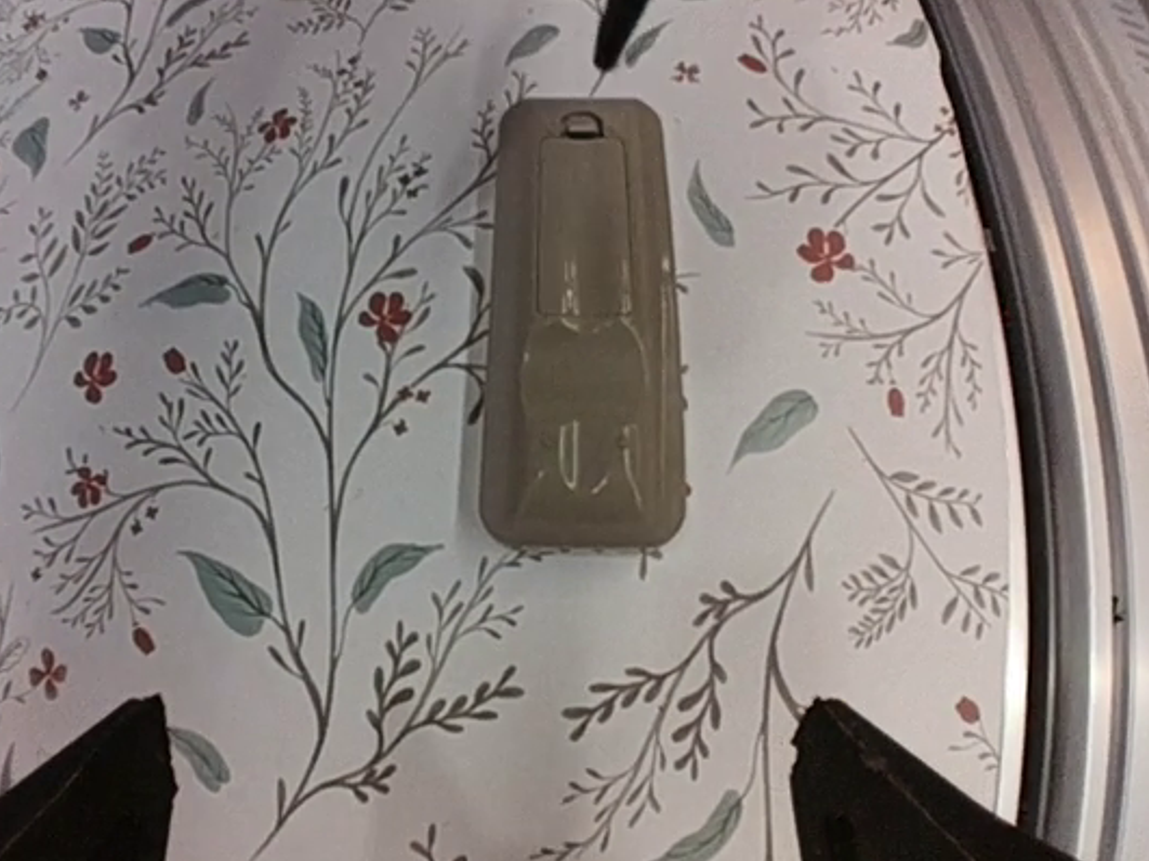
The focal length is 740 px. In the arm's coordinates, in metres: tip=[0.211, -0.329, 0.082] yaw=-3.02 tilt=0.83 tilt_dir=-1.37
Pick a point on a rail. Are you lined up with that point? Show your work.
Rail: at (1072, 301)
Where the gripper would land if it went straight down: (513, 712)
Offset right in the picture: about 0.188 m
Offset up in the picture: about 0.106 m
Picture right, in the arm's axes = (cos(yaw), sin(yaw)) = (cos(-3.02), sin(-3.02)) = (-0.993, -0.121)
Picture up, in the arm's axes = (-sin(yaw), cos(yaw)) = (0.121, -0.993)
Move = offset right * picture right + offset up * picture up = 0.188 * (-0.993, -0.121) + 0.106 * (0.121, -0.993) = (-0.174, -0.128) m
New position = tip + move = (0.211, -0.329) + (-0.174, -0.128) = (0.037, -0.457) m
Length of the move = sqrt((-0.174)^2 + (-0.128)^2) = 0.216 m
Lined up (within 0.02 m)? 0.216 >= 0.02, so no
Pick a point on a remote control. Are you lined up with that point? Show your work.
Remote control: at (578, 323)
Where the gripper would land if it went straight down: (513, 712)
Offset right in the picture: about 0.019 m
Offset up in the picture: about 0.091 m
Picture right, in the arm's axes = (cos(yaw), sin(yaw)) = (cos(-3.02), sin(-3.02)) = (-0.993, -0.121)
Picture up, in the arm's axes = (-sin(yaw), cos(yaw)) = (0.121, -0.993)
Move = offset right * picture right + offset up * picture up = 0.019 * (-0.993, -0.121) + 0.091 * (0.121, -0.993) = (-0.008, -0.093) m
New position = tip + move = (0.211, -0.329) + (-0.008, -0.093) = (0.203, -0.422) m
Length of the move = sqrt((-0.008)^2 + (-0.093)^2) = 0.093 m
Lined up (within 0.02 m)? 0.093 >= 0.02, so no
